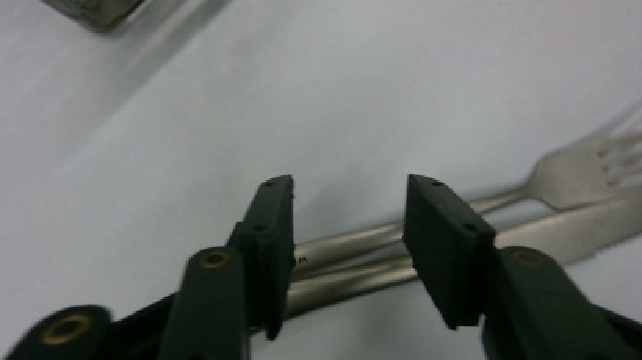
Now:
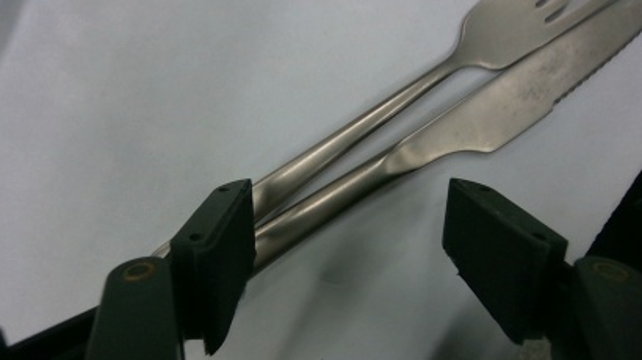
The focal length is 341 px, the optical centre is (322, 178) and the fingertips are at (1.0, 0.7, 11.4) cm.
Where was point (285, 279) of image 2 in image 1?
[318, 328]
